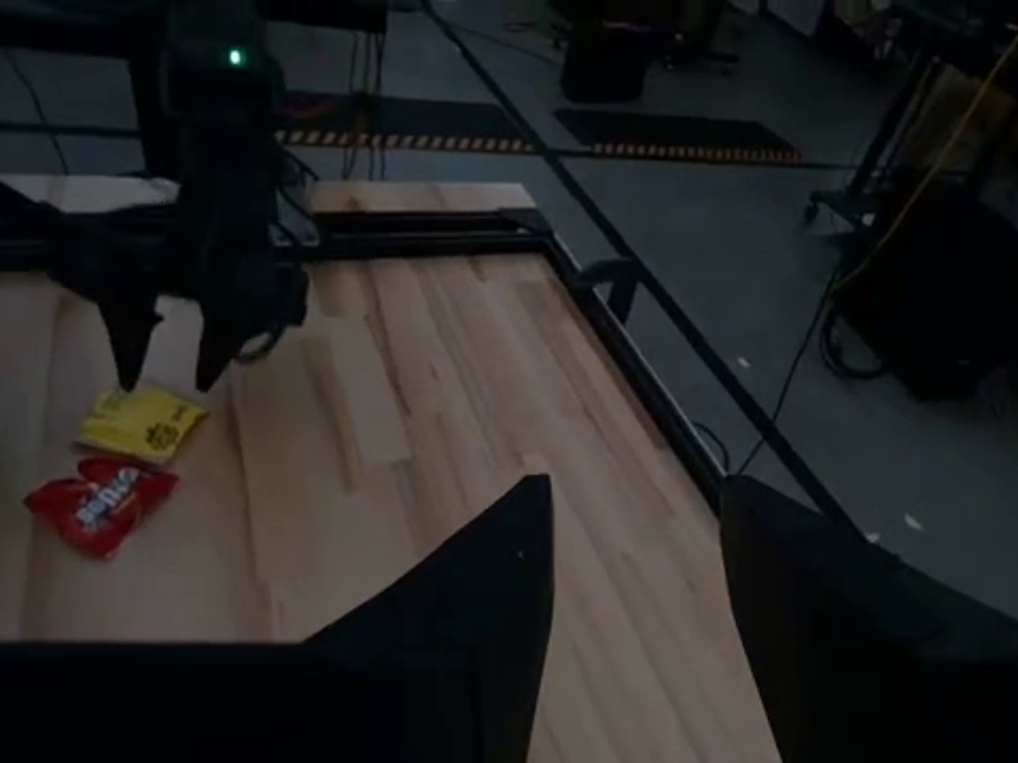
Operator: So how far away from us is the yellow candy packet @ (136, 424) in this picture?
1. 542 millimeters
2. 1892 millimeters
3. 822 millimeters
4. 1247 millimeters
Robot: 1.
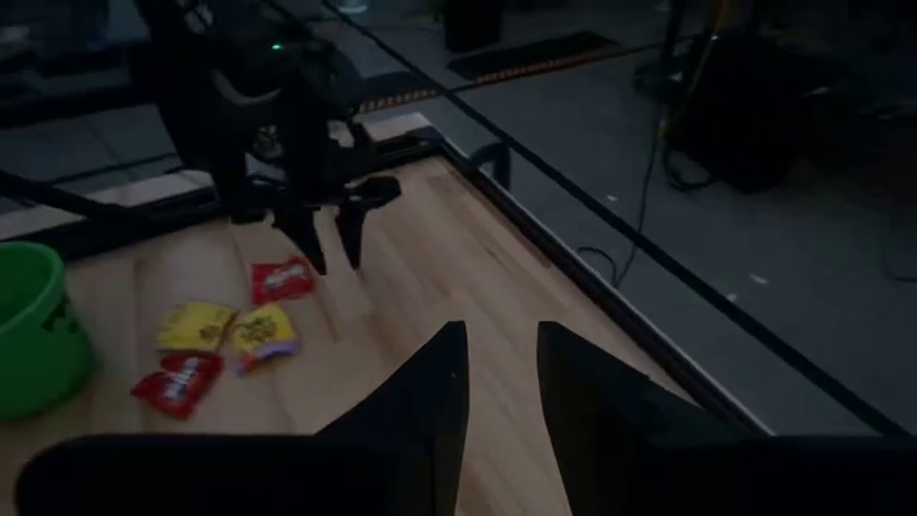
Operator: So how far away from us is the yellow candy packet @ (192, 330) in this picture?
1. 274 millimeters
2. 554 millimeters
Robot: 2.
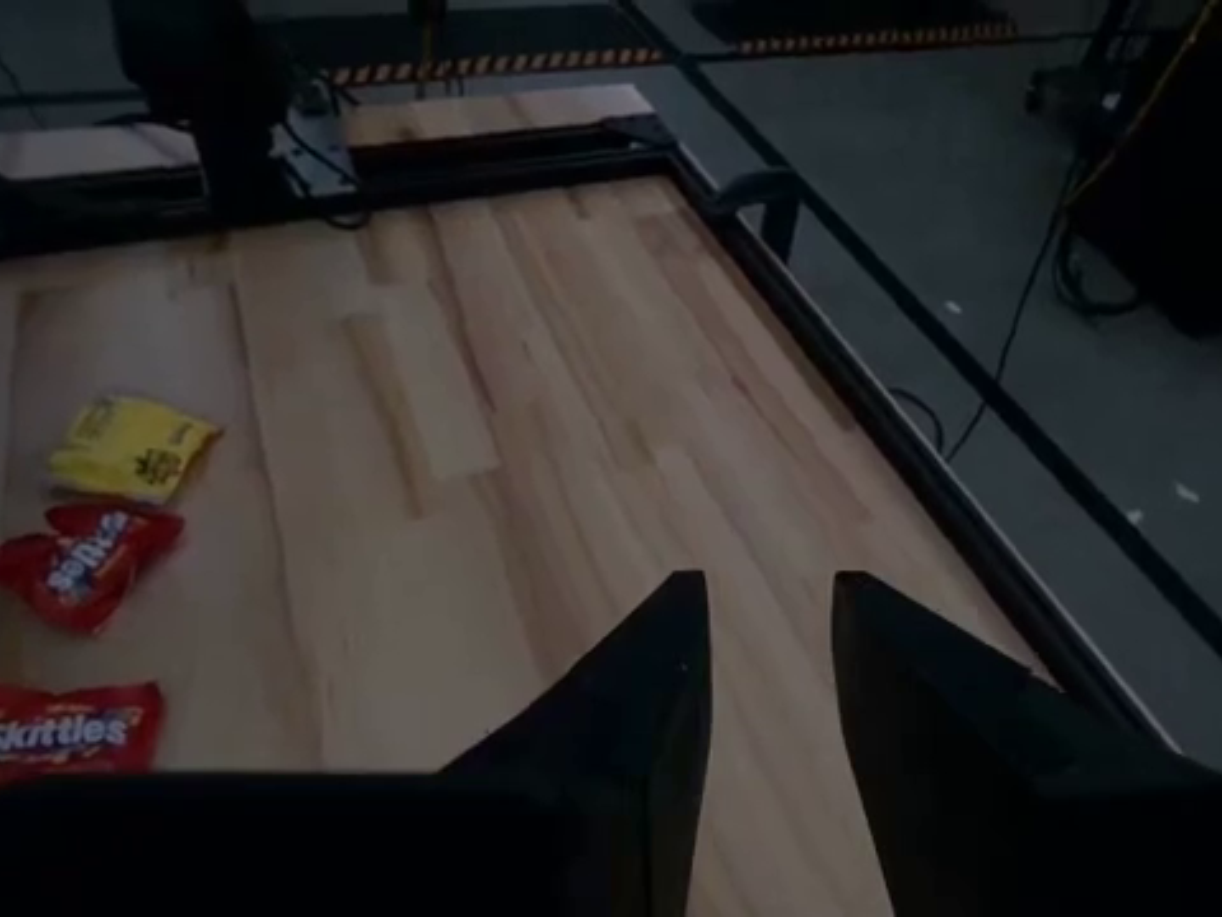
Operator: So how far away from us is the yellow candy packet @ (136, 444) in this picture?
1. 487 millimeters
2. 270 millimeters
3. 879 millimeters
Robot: 1.
